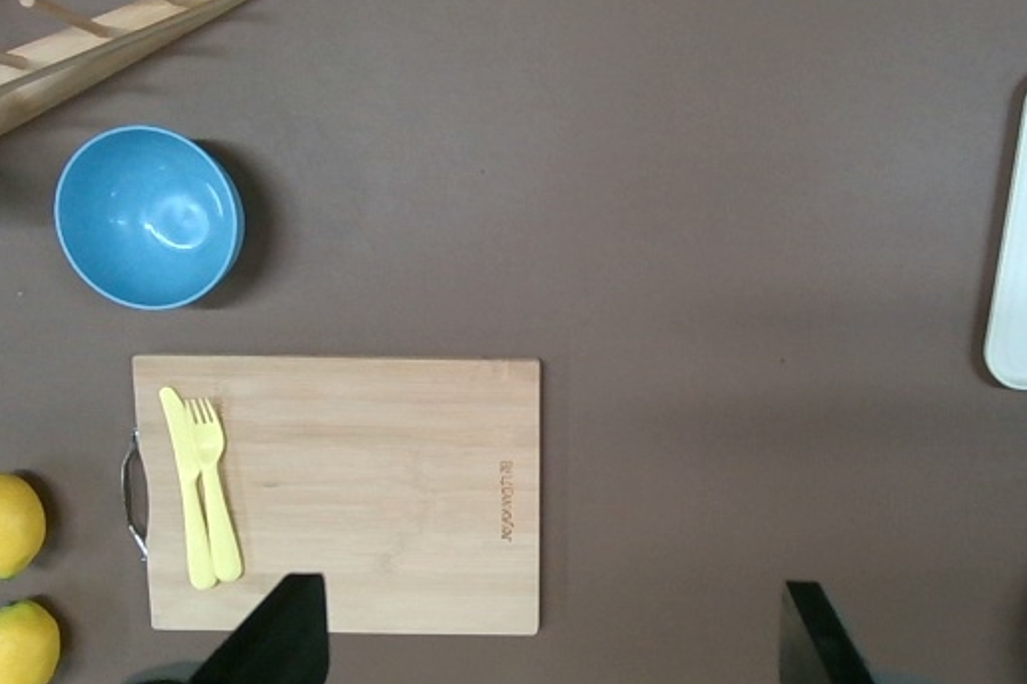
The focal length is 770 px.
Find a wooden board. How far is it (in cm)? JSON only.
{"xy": [383, 474], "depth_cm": 63.6}
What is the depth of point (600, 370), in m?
0.64
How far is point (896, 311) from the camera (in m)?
0.64
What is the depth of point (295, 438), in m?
0.63
